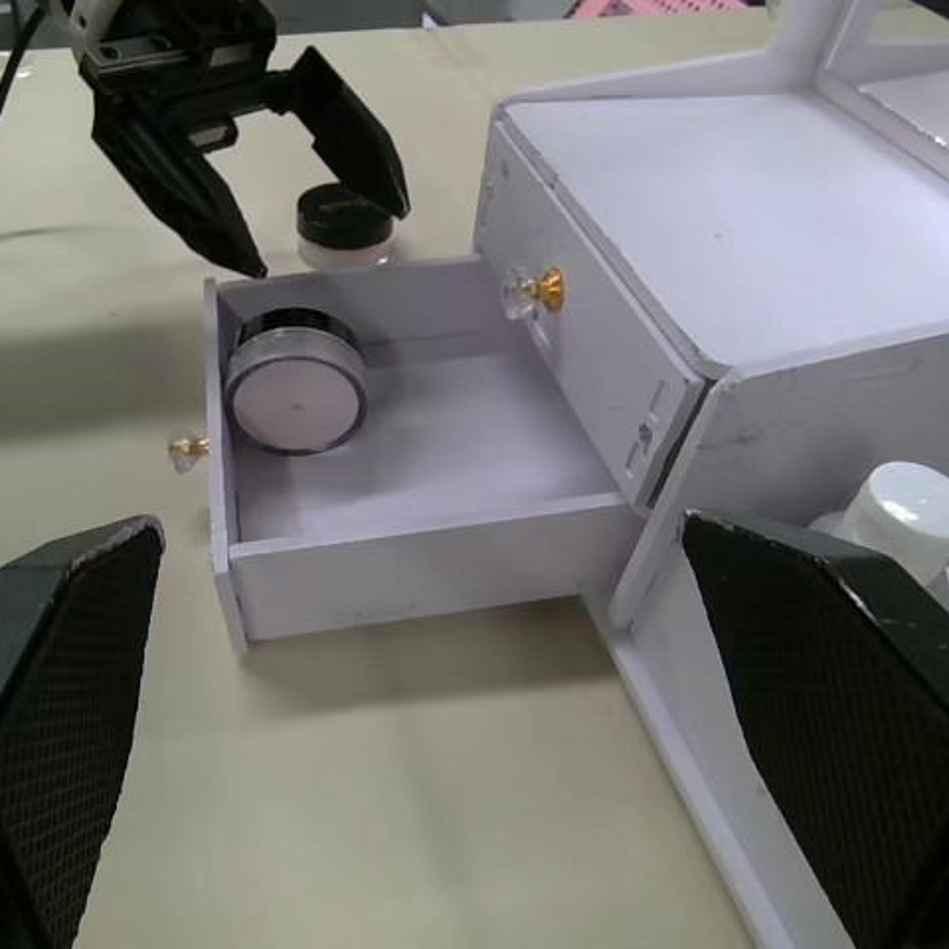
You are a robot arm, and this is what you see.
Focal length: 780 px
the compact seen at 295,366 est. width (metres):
0.05
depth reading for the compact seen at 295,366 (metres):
0.27
